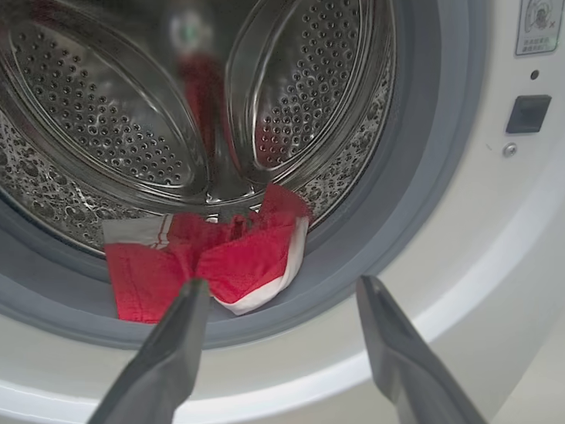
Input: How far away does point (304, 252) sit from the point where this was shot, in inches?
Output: I'd estimate 11.0 in.
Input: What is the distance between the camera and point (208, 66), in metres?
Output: Close to 0.456 m.
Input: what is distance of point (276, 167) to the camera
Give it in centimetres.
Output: That's 55.7 cm.
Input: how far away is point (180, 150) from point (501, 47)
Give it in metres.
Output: Somewhere around 0.419 m.
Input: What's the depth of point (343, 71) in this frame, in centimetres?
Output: The camera is 49.2 cm from point (343, 71).
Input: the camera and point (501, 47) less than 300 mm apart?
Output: Yes
